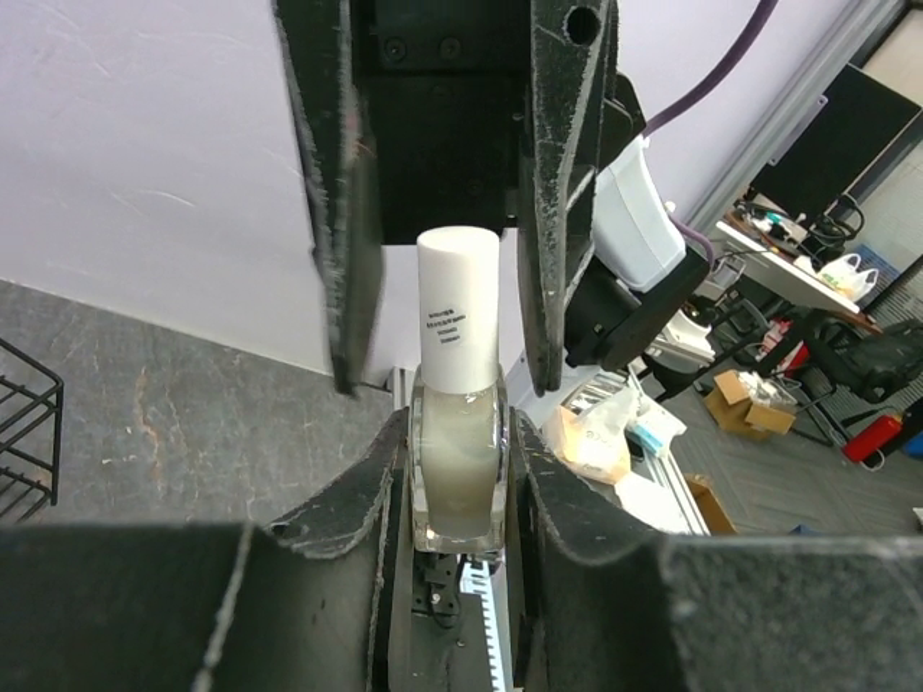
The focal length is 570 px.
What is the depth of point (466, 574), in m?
0.699
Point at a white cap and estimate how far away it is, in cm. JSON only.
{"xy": [459, 255], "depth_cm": 9.9}
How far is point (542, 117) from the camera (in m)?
0.124
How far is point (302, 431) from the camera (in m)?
0.747
